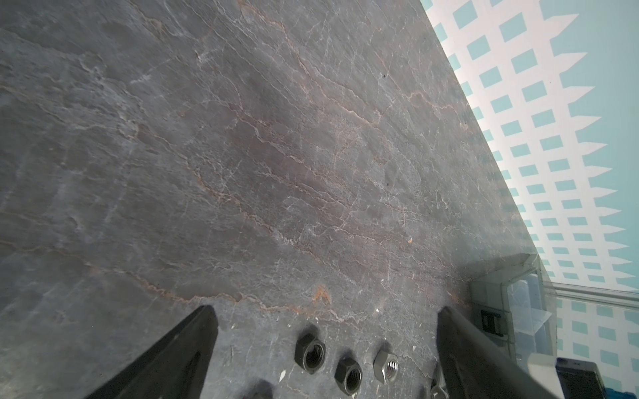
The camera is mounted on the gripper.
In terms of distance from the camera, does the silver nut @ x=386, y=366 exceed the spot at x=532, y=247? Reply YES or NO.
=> NO.
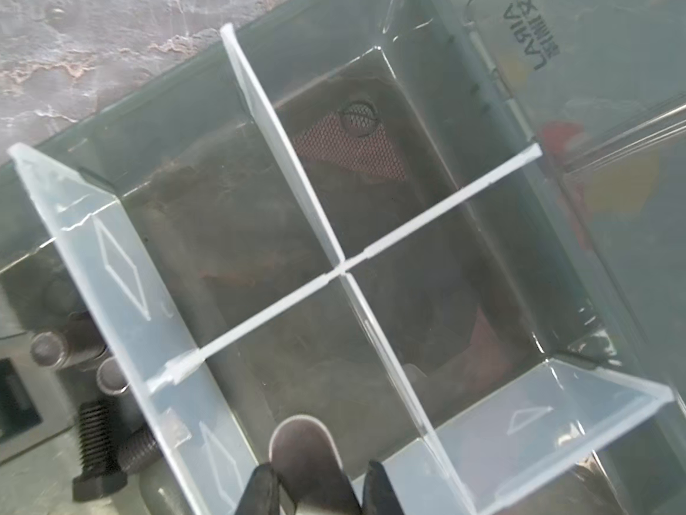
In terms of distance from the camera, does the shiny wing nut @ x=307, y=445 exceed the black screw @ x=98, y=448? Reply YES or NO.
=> NO.
